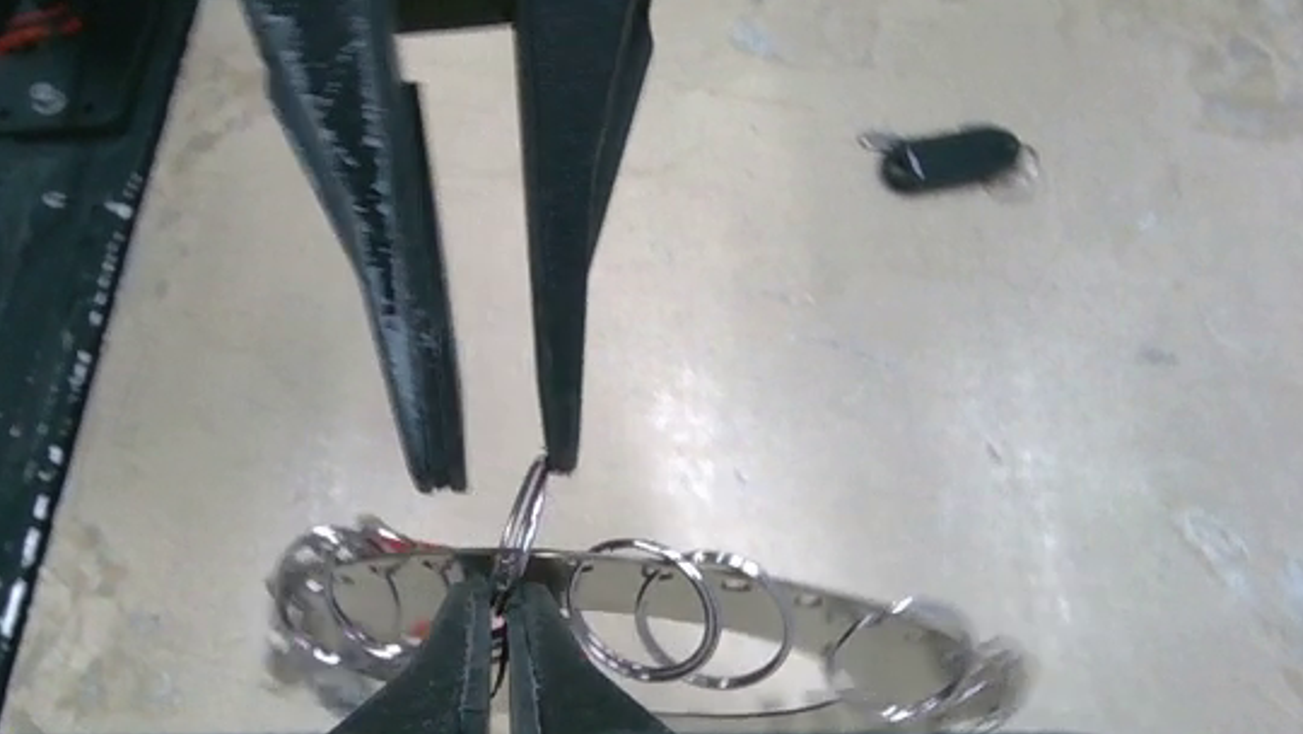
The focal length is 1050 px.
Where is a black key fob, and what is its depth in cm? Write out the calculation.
Location: (954, 160)
Opposite edges: (881, 165), (1023, 152)
Apparent span = √((1023 − 881)² + (165 − 152)²) = 143 px
Physical span ≈ 4.9 cm
Depth = focal length × physical span / apparent span = 1050 × 4.9 / 143 = 36.0 cm
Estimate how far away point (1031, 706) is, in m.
0.290
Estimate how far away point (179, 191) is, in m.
0.434
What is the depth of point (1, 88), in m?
0.465
